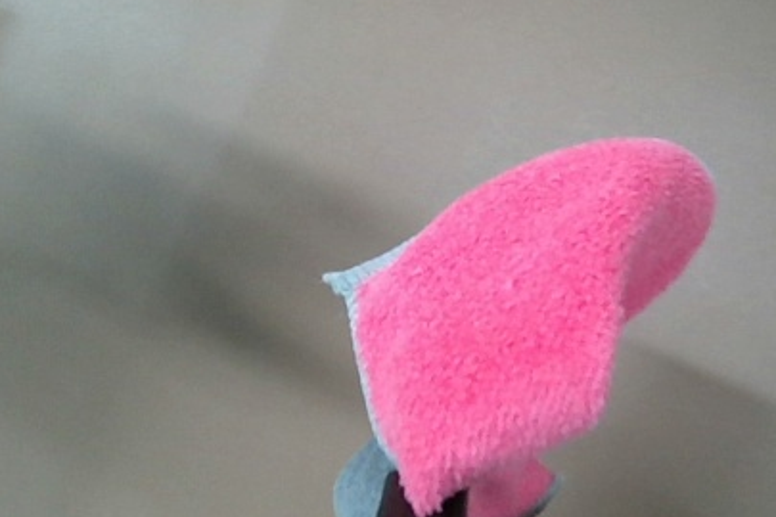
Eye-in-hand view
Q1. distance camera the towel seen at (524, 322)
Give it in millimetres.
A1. Approximately 154 mm.

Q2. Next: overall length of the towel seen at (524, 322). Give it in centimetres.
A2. Approximately 9.3 cm.

